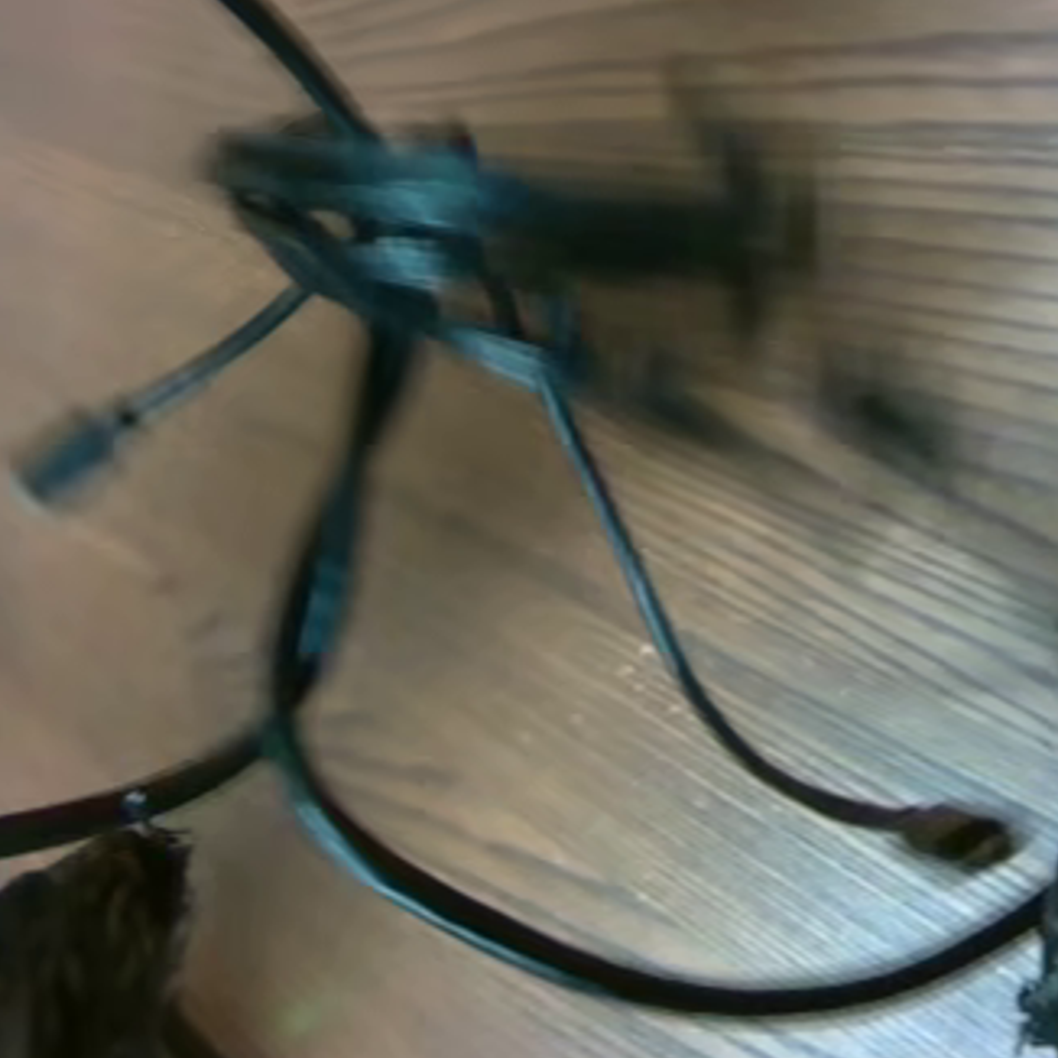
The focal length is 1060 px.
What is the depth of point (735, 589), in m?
0.30
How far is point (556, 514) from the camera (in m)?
0.34
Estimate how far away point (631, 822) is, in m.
0.33
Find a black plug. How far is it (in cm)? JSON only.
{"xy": [952, 835], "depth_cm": 27.3}
